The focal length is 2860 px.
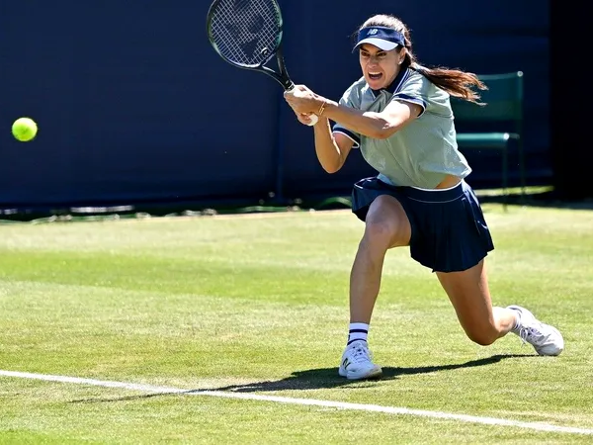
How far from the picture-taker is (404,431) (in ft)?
32.9

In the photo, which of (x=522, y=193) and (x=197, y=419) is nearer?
(x=197, y=419)

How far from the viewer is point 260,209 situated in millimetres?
29610

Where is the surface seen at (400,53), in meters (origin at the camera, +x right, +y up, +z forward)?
(0.47, 0.75, 12.76)

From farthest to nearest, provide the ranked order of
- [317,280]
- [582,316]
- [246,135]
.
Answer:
1. [246,135]
2. [317,280]
3. [582,316]

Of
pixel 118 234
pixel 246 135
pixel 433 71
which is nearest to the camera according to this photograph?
pixel 433 71

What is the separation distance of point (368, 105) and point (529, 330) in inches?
52.0

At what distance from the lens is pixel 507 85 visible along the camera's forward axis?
99.0ft

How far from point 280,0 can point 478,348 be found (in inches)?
628

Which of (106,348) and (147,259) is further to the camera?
(147,259)

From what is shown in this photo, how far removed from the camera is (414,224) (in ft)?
42.2

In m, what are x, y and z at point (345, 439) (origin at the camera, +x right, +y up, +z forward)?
(0.17, -0.74, 9.80)

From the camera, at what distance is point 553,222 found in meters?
27.2

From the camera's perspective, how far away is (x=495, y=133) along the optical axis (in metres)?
32.6

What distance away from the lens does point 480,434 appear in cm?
993

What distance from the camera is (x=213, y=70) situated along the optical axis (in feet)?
97.1

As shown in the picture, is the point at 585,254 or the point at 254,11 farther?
the point at 585,254

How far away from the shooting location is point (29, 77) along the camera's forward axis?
27646 mm

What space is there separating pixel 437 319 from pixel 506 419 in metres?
5.50

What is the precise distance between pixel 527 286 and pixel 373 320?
315cm

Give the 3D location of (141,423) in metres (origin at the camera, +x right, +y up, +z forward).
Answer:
(-0.56, -0.73, 10.38)

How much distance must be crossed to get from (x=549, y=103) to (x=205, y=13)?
18.8 feet

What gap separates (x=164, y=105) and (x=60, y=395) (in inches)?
698
